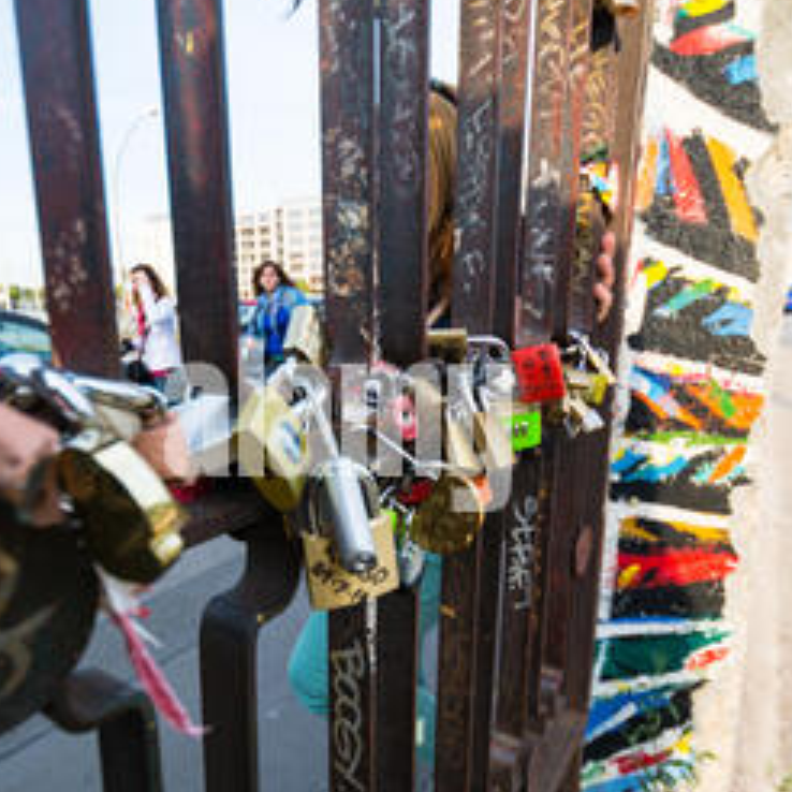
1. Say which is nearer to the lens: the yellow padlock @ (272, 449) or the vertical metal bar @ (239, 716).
The yellow padlock, I think.
